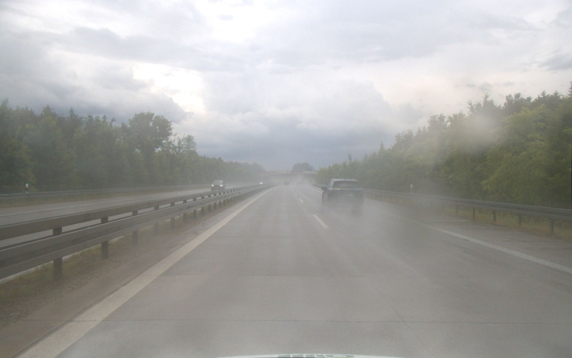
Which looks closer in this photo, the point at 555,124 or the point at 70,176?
the point at 555,124

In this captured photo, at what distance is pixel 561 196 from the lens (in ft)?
65.5

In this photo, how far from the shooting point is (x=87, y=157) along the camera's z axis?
153 ft

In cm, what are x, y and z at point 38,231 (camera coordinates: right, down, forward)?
(-356, 74, 680)

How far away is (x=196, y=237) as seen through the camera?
1228cm

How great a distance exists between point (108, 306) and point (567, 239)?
480 inches

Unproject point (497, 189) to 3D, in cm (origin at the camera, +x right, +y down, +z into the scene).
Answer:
(1113, 67, 2583)

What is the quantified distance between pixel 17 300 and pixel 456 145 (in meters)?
26.8

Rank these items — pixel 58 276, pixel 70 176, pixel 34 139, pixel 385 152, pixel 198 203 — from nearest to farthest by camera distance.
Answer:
pixel 58 276, pixel 198 203, pixel 34 139, pixel 70 176, pixel 385 152

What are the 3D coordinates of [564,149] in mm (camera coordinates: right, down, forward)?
(11605, -1091, 20381)

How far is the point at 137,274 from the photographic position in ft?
24.9

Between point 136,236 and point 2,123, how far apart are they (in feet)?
80.8

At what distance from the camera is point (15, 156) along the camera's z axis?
110ft

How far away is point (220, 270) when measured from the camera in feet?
26.4

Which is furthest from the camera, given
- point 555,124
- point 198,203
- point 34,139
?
point 34,139

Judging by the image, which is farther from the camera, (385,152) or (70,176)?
(385,152)

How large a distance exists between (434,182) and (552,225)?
18.4 metres

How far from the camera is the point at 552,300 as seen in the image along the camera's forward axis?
6182 mm

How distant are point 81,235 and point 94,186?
4355 centimetres

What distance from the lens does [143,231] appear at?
14.8m

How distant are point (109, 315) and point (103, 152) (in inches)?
2004

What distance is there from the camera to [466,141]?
28931 mm

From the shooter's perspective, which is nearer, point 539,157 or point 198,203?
point 198,203
